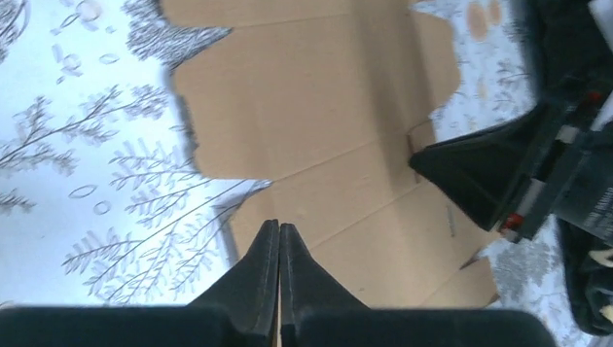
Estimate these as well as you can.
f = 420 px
The camera sees the sheet at pixel x=310, y=67 at a depth of 271 millimetres.
The estimated depth of the spot at pixel x=52, y=113 from the camera is 176 millimetres.
The spot at pixel x=393, y=165 lies at roughly 326 millimetres from the camera.
Along the optical axis, the spot at pixel x=354, y=252 is offset behind the spot at pixel x=185, y=178 by 81 millimetres.
